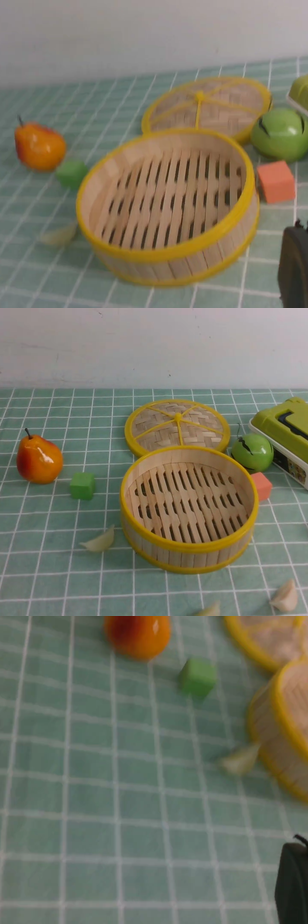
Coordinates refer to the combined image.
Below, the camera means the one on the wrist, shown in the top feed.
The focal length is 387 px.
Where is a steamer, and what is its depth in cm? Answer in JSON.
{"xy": [170, 260], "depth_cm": 40.0}
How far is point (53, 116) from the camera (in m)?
0.854
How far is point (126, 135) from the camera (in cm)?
70.2
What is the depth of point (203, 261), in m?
0.413
